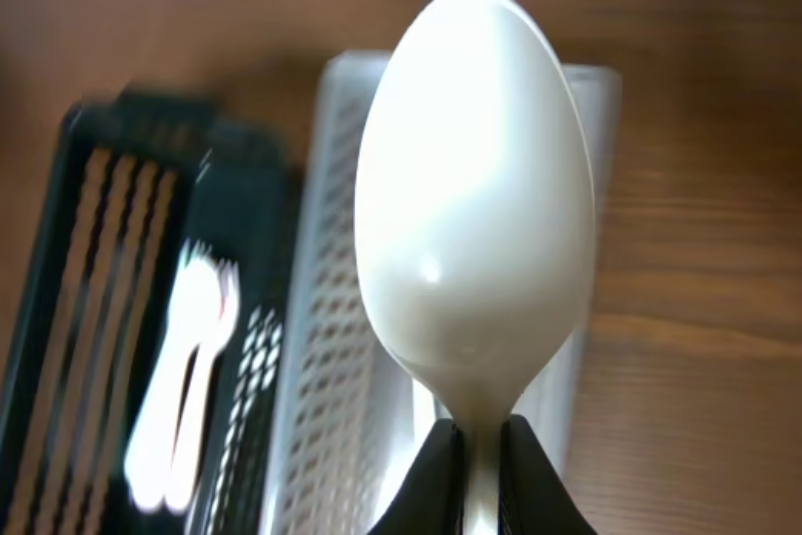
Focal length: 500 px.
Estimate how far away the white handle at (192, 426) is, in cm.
32.6
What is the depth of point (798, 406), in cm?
26.3
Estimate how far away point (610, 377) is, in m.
0.28
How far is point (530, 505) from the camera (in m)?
0.06
